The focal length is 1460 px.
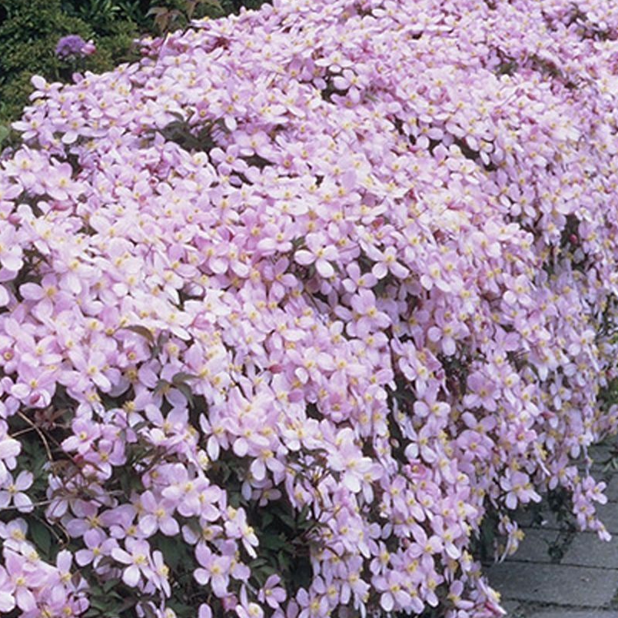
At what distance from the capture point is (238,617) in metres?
2.33

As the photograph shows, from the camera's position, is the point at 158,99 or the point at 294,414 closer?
the point at 294,414

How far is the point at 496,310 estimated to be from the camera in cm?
346

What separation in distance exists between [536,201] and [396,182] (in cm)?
64

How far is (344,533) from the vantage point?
2.49m

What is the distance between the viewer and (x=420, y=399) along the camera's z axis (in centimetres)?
299

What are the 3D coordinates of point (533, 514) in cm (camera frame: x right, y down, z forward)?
(58, 53, 377)

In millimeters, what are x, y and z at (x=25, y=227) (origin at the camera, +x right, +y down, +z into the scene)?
(-474, -136, 2438)

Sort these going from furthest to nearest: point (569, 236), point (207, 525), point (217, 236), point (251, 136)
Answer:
point (569, 236), point (251, 136), point (217, 236), point (207, 525)

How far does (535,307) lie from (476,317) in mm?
411

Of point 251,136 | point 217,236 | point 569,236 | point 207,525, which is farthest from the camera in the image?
point 569,236

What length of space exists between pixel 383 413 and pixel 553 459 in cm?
100

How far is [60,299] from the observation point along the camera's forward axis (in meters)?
2.40

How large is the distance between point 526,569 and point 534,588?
0.13 m

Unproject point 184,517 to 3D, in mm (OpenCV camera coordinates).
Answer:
(-195, 326, 2277)

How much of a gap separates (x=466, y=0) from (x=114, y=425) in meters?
3.28

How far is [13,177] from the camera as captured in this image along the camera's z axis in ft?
9.56

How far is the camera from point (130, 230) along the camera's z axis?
8.77 ft

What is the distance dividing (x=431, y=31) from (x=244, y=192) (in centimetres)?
185

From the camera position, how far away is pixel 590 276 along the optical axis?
4.01 metres

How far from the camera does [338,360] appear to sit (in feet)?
8.91

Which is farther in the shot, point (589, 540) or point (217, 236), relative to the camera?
point (589, 540)

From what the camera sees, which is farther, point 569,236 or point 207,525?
point 569,236
